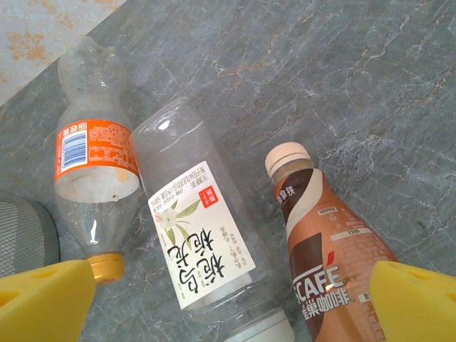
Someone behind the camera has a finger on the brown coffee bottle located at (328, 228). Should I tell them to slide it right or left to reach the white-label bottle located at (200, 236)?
left
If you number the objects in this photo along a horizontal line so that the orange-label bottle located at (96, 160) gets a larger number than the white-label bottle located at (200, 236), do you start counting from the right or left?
right
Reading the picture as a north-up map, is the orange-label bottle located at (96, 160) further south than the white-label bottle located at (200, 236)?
no
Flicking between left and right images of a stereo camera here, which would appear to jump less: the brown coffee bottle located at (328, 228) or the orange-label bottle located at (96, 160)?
the orange-label bottle
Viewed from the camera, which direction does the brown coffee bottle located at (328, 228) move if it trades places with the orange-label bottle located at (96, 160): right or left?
left
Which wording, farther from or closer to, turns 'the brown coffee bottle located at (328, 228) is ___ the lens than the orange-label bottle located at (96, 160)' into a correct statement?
closer to
